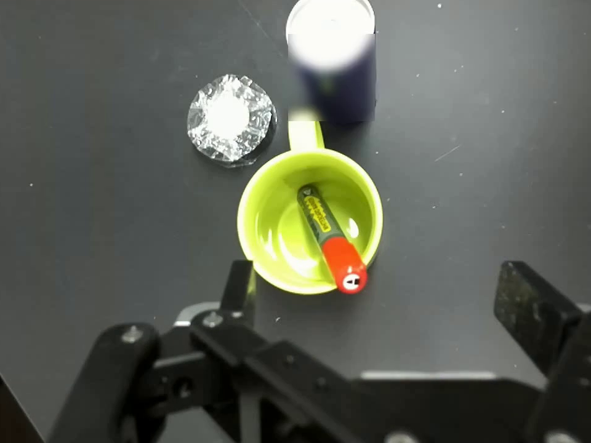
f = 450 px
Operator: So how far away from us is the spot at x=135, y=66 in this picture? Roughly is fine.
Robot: Maybe 41 cm.
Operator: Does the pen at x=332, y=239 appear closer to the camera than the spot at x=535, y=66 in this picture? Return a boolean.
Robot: True
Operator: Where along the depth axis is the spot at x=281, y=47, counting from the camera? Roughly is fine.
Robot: Close to 39 cm.
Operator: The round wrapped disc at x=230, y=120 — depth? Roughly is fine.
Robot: Its depth is about 37 cm.
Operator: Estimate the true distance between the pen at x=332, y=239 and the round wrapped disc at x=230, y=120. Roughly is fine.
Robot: Estimated: 15 cm.
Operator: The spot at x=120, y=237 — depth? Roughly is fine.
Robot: I'd say 39 cm.
